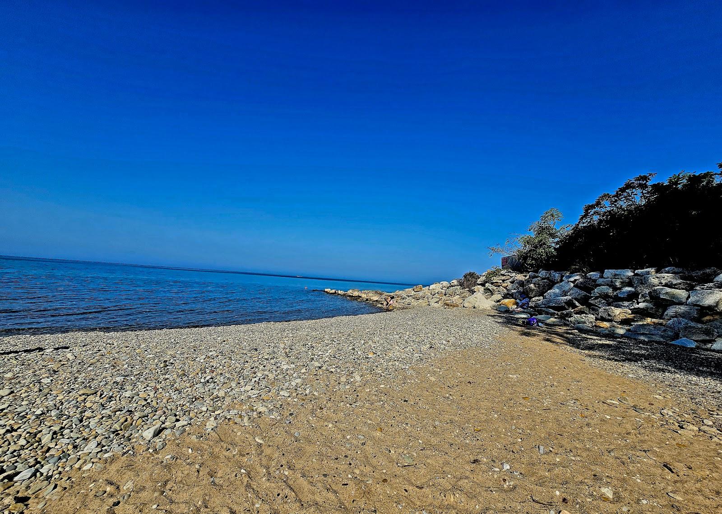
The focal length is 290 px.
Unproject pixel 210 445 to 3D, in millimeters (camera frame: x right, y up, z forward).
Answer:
(-2525, -3163, 4914)

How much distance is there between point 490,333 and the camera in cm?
1459

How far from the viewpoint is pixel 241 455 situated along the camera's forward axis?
15.4 feet

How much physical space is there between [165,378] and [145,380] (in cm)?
42

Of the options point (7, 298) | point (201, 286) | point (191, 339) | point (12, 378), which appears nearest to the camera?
point (12, 378)

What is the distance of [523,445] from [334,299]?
37.2 metres

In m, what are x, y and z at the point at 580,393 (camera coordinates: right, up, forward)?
(5.54, -3.45, 7.38)

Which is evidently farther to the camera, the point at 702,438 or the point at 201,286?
the point at 201,286

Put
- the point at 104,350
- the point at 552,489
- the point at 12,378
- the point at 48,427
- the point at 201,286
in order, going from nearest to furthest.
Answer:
1. the point at 552,489
2. the point at 48,427
3. the point at 12,378
4. the point at 104,350
5. the point at 201,286

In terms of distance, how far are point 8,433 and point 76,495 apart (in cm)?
246

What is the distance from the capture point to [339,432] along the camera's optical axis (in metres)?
5.41

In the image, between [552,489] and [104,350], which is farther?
[104,350]

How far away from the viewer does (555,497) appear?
3.96 metres

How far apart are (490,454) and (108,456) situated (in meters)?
6.07

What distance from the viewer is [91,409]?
580 centimetres

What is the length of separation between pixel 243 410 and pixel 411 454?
11.5 feet

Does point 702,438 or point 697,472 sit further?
point 702,438

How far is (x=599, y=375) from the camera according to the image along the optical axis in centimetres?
884

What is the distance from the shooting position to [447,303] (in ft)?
91.7

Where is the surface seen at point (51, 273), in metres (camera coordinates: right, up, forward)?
(-50.81, -2.78, 47.97)

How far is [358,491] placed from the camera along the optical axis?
4086 mm

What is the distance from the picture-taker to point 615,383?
823 centimetres

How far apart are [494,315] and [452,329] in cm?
723
